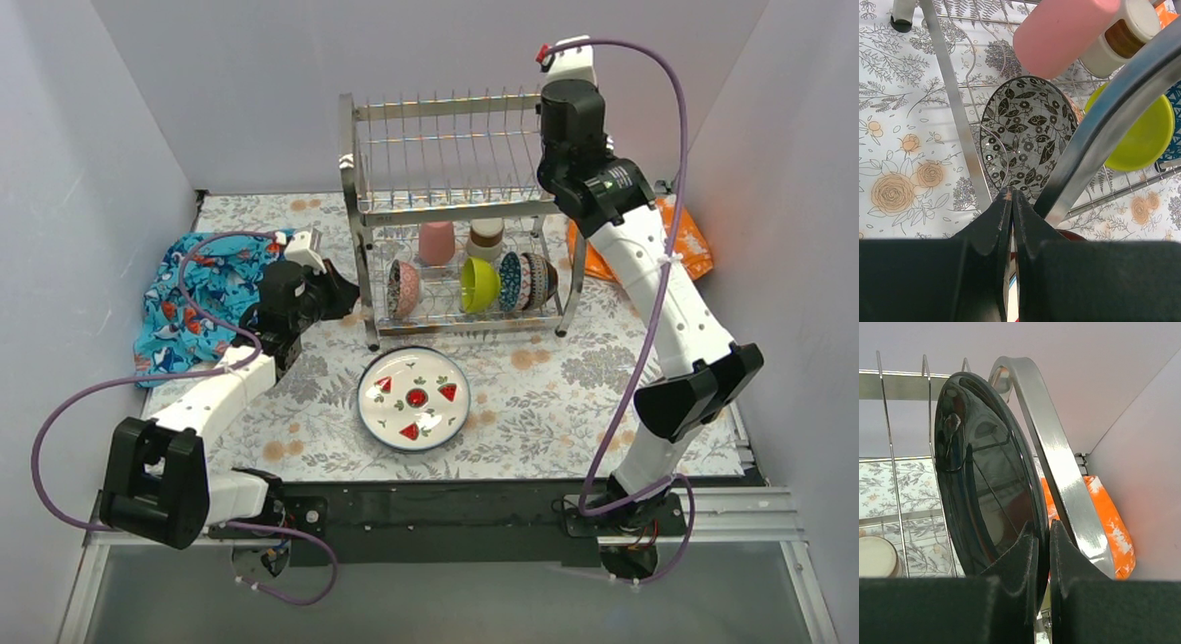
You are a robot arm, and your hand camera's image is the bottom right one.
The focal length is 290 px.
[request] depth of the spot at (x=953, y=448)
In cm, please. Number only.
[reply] 21.3
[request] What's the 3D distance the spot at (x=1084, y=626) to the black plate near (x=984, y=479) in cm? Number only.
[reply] 16.6
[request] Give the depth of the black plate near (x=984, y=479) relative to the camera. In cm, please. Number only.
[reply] 19.2
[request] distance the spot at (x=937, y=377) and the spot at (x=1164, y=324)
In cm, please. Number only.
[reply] 38.4
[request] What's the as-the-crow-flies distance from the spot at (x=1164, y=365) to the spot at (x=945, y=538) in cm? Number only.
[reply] 51.3
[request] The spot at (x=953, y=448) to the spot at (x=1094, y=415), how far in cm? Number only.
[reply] 47.4
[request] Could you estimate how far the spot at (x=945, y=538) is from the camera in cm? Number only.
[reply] 54.9
